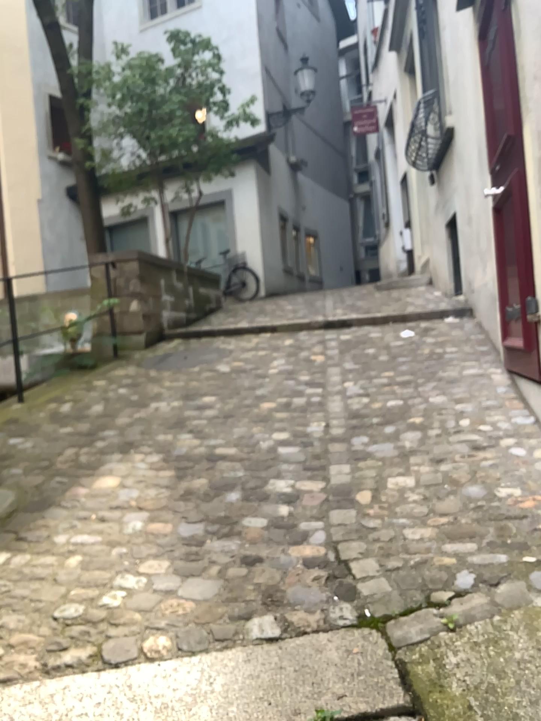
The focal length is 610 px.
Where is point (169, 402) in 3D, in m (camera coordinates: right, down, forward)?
(-0.58, 0.29, 3.53)

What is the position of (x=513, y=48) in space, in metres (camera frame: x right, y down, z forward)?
(0.90, -1.12, 2.24)

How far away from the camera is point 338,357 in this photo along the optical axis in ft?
14.0

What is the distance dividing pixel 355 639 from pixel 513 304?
6.51 feet

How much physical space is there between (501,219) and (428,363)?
3.94 feet

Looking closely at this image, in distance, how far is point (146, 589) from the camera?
1.74 metres

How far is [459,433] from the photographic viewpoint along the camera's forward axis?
259 cm

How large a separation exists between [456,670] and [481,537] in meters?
0.54

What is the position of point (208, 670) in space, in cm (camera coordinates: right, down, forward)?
(-14, 72, 138)

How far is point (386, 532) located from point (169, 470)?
1.04m

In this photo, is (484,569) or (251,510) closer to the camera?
(484,569)

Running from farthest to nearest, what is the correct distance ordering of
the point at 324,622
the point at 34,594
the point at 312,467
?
the point at 312,467
the point at 34,594
the point at 324,622

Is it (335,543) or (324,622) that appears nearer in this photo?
(324,622)

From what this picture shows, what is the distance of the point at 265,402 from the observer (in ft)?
11.1

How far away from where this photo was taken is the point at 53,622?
1.61 meters

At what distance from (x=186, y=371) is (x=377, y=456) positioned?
6.65ft

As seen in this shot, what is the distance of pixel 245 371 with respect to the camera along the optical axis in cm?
410

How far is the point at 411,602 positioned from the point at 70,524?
126cm

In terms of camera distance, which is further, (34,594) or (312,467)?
(312,467)

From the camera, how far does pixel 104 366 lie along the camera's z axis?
4.78 metres

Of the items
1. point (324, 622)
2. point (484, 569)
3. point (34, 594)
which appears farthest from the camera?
point (34, 594)

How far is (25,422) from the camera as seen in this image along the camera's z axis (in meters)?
3.41

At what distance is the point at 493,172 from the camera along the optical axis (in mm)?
2750
